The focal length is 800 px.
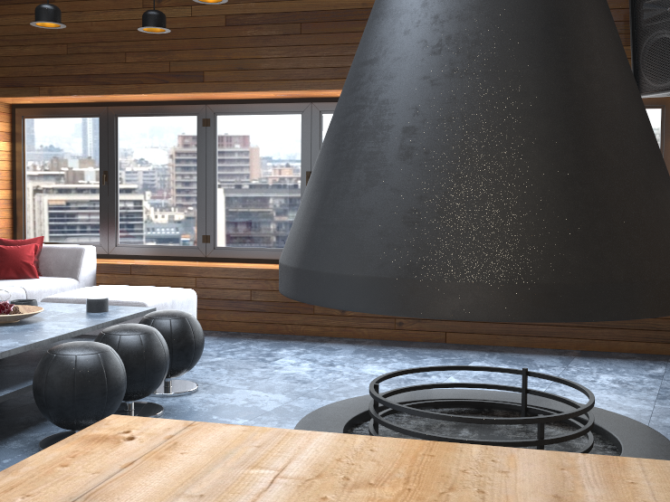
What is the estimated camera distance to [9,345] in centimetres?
366

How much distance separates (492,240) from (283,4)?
4.97m

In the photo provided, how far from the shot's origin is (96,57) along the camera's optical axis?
675 cm

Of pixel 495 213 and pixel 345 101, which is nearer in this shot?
pixel 495 213

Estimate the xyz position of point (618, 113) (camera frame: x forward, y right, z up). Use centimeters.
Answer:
(198, 70, 34)

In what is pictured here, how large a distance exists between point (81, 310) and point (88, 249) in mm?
2044

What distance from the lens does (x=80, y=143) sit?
7370 mm

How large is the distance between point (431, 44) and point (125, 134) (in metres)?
5.70

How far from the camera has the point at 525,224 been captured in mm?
1816

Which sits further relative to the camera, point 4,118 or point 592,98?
point 4,118

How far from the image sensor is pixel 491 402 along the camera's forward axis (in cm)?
271

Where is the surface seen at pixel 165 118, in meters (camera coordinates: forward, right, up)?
(7.15, -1.51, 1.18)

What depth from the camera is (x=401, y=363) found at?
5.44m

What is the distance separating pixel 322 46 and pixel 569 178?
15.4ft

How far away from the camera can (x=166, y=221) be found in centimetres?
721

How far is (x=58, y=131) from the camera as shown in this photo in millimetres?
7415

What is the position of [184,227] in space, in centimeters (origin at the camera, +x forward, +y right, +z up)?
(717, -135, 21)

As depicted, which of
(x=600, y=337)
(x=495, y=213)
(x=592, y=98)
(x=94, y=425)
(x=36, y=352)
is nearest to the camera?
(x=94, y=425)

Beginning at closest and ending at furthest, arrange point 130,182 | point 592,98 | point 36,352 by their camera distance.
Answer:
point 592,98, point 36,352, point 130,182

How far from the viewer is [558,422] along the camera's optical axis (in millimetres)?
2638

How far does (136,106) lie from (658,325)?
4720mm

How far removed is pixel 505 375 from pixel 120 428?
4.00 m
